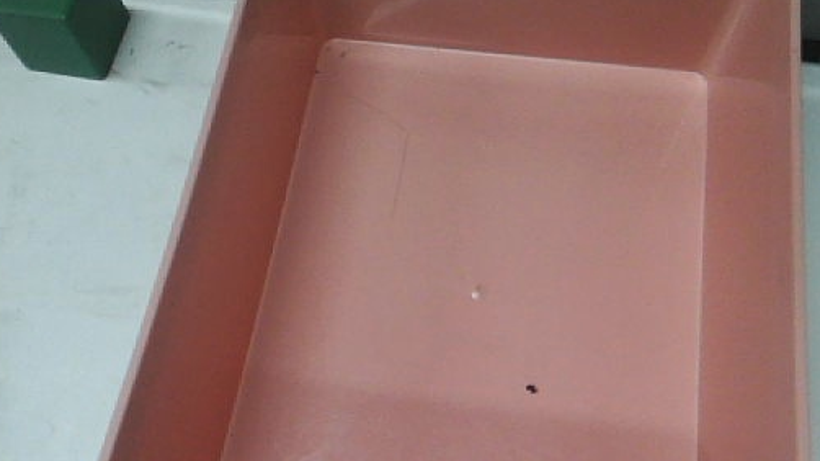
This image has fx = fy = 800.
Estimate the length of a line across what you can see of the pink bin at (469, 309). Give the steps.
Actual span ~ 23.6 cm
Opposite edges: (149, 313), (802, 313)
Span in the image = 802 - 149 = 653 px
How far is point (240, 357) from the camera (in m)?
0.38
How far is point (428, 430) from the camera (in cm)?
37.7
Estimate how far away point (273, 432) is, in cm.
37.9
